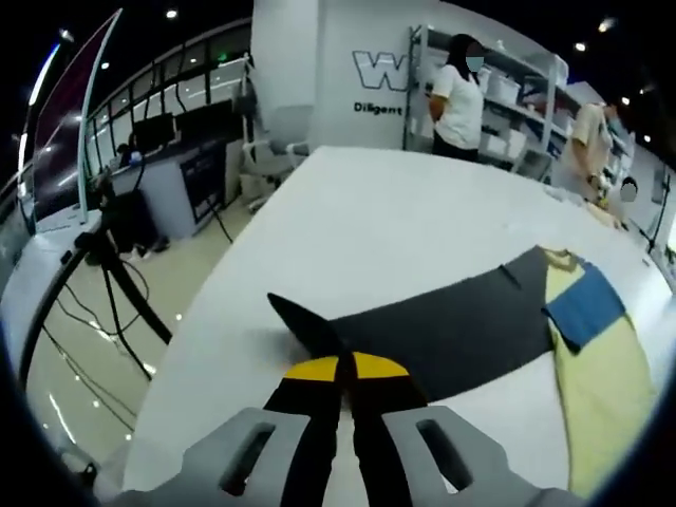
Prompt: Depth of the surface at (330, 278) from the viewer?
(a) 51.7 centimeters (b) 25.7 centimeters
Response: b

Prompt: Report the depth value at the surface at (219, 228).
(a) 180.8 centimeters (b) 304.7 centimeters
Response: a

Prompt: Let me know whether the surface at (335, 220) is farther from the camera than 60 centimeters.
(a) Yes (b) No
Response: b

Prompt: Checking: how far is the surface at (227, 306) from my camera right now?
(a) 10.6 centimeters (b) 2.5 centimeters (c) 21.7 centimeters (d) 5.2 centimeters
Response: c

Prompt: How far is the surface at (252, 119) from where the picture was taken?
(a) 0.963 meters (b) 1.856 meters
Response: b

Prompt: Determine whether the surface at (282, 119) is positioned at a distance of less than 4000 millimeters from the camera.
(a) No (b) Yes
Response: b

